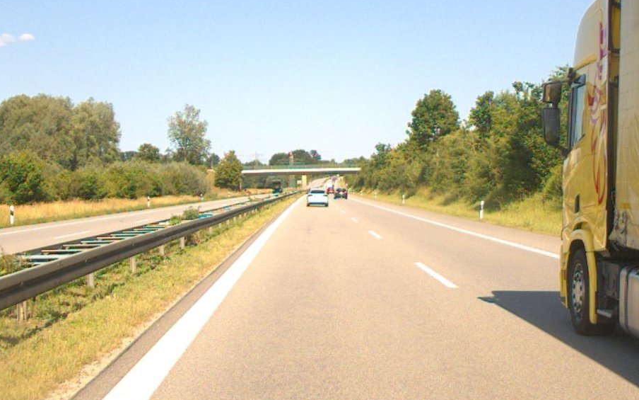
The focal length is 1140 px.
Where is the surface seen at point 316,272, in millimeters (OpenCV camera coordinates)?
(-61, 1243, 20571)

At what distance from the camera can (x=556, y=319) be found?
13.5 m

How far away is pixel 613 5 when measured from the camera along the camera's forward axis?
1171 cm

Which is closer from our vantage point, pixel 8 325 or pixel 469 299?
pixel 8 325

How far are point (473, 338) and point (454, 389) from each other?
3.08 m

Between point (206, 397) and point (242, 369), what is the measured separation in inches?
55.2

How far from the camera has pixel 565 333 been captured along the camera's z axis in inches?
481

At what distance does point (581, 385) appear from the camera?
8.92 meters

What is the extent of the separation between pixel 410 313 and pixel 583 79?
142 inches

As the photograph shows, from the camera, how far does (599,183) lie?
11742 mm

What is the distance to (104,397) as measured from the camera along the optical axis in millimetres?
8281

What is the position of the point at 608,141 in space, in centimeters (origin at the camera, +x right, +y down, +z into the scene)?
(288, -56, 1132)

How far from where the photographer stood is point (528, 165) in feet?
222

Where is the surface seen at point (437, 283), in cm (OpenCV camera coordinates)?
(191, 128, 1843)

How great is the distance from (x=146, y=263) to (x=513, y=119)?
1938 inches

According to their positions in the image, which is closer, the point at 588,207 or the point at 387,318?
the point at 588,207

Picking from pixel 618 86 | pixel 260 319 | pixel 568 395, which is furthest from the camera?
pixel 260 319

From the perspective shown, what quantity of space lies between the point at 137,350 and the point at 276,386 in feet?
7.33

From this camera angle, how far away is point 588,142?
476 inches

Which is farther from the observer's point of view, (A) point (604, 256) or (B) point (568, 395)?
(A) point (604, 256)

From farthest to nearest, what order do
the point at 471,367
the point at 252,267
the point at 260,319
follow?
the point at 252,267
the point at 260,319
the point at 471,367

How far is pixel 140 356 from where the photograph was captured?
33.6 ft

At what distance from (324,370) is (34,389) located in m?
2.49
